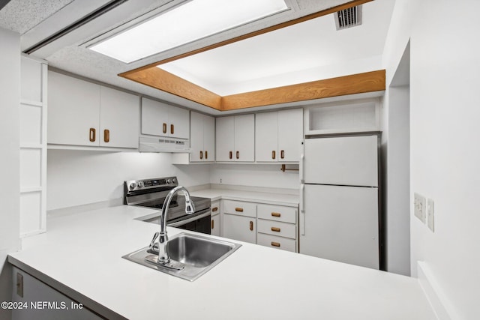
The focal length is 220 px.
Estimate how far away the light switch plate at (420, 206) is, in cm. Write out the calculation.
Edges: (415, 192), (425, 223)
True size: about 13.4 cm
Size in pixels = sqrt((425 - 415)^2 + (223 - 192)^2) = 33 px
Distance = focal length * true size / size in pixels = 220 * 13.4 / 33 = 89.3 cm
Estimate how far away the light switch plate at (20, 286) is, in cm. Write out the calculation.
Edges: (19, 272), (19, 296)
True size: about 13.1 cm
Size in pixels = 296 - 272 = 24 px
Distance = focal length * true size / size in pixels = 220 * 13.1 / 24 = 120.1 cm
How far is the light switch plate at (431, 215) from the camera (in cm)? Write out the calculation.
Edges: (430, 198), (430, 230)
True size: about 11.2 cm
Size in pixels = 230 - 198 = 32 px
Distance = focal length * true size / size in pixels = 220 * 11.2 / 32 = 77.0 cm
